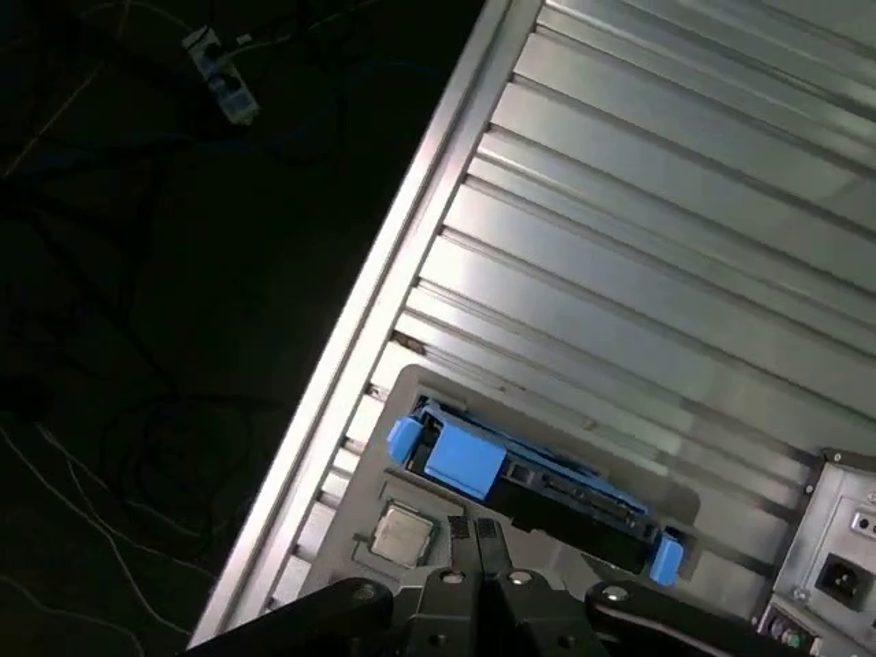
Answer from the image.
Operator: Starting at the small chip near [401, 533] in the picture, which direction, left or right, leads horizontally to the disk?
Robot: right
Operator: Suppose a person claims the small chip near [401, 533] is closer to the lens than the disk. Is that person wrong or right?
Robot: wrong
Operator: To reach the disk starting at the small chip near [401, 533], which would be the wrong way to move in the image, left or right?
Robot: left
